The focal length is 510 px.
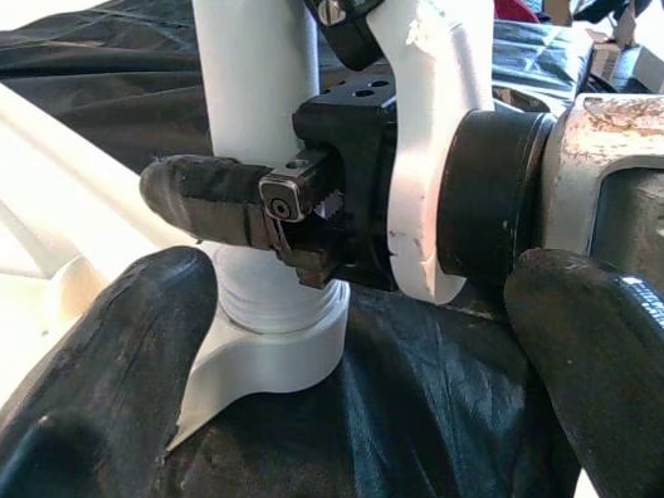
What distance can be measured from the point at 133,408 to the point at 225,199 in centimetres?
8.2

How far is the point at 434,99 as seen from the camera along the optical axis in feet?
0.367

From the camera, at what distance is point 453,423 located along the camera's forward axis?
7.74 inches

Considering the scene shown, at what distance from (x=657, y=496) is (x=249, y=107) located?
12.6cm

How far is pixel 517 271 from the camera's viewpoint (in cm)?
9.7

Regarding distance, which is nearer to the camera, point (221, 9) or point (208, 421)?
point (221, 9)

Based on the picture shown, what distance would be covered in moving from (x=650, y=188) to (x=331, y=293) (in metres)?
0.123

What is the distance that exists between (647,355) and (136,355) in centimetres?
6.6

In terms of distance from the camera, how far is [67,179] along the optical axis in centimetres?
29.8

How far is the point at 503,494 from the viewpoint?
0.178 m

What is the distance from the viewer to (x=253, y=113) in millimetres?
147

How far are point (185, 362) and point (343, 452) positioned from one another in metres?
0.118

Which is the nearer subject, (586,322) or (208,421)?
(586,322)

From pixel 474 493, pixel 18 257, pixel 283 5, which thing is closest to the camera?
pixel 283 5

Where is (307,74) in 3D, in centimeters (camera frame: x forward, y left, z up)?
(14.6, 0.7, 5.1)

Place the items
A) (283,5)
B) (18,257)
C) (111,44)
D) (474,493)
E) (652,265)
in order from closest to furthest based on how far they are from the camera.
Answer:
(652,265), (283,5), (474,493), (18,257), (111,44)

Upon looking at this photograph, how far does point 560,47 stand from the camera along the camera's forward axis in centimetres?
55.3

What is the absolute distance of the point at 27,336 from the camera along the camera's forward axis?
201mm

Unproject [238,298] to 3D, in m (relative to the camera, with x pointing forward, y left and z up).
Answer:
(0.193, 0.035, -0.019)

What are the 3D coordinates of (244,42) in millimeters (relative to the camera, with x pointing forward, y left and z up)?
(138, 24, 57)

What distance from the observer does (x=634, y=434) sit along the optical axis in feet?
0.224

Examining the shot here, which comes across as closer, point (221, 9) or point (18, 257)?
point (221, 9)

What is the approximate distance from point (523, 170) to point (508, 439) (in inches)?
4.82
